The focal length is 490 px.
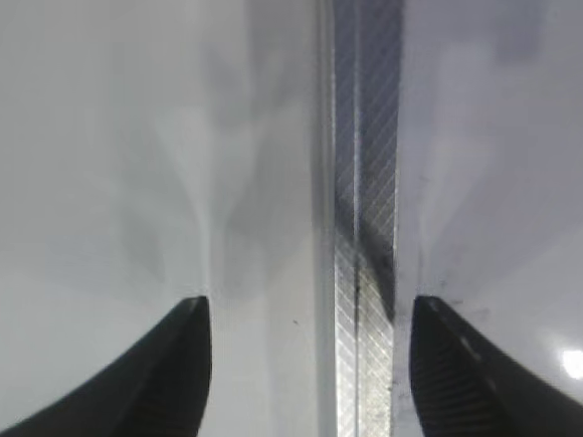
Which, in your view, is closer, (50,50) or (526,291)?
(50,50)

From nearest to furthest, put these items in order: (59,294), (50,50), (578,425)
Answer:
(578,425) → (50,50) → (59,294)

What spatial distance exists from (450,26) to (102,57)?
3.23 inches

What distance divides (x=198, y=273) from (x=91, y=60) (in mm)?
58

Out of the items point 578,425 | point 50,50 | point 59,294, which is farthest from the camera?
point 59,294

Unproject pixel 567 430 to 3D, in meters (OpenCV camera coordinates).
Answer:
(0.037, 0.028, 0.067)

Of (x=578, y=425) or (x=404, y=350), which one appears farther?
(x=404, y=350)

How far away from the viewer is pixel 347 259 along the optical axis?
13.6 cm

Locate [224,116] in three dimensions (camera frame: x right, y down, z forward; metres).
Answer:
(-0.016, -0.025, 0.120)

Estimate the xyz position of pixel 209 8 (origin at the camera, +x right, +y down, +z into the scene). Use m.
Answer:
(-0.019, -0.048, 0.112)

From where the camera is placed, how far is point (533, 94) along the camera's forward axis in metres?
0.126

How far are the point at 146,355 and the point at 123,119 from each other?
0.057 meters

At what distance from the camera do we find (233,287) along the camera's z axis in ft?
0.446

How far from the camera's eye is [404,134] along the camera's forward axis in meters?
0.126

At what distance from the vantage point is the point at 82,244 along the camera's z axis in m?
0.128

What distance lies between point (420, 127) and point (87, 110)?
81 mm

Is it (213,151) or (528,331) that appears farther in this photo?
(528,331)

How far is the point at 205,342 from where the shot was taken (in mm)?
113

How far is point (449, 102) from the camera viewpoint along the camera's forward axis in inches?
4.89

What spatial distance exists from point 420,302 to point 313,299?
3.6 cm

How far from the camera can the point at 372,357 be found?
14.7cm

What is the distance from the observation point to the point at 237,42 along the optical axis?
0.376 feet
